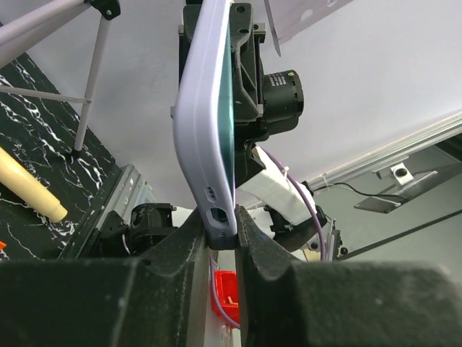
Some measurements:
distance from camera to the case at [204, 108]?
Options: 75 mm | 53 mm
75 mm
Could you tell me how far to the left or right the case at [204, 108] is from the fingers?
left 4 mm
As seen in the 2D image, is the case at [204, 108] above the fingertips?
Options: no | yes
yes
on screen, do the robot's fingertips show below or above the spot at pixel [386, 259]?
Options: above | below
above
